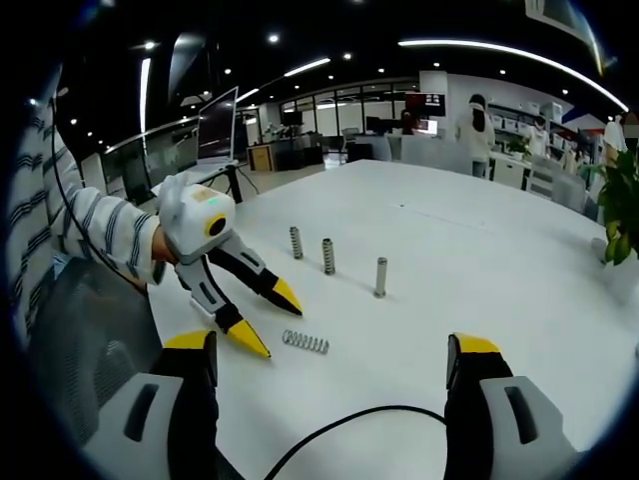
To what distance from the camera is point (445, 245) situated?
1.177ft

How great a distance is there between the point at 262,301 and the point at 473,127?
2508mm

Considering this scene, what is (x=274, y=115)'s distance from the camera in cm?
527.7

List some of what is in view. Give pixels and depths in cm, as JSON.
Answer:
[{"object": "loose spring", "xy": [306, 342], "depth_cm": 21.9}, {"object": "bare metal pin", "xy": [379, 276], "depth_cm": 25.5}]

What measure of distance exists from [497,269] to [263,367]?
387 millimetres

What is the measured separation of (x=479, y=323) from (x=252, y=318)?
11.74 inches

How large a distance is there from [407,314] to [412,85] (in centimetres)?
640.1

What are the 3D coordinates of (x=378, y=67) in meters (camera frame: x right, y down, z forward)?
(1.364, -4.740, 4.098)

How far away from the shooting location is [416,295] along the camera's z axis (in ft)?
0.872

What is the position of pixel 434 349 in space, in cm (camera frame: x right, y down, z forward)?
(11.8, 11.7, 19.1)

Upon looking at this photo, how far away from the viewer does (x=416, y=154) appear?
108.9cm

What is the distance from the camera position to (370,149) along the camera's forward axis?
14.063 ft

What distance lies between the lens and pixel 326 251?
0.299 m

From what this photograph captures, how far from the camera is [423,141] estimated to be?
41.23 inches

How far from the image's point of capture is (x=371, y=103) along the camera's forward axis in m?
4.876

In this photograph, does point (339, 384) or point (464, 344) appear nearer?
point (464, 344)

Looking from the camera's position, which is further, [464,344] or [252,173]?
[252,173]

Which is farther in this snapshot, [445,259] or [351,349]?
[445,259]
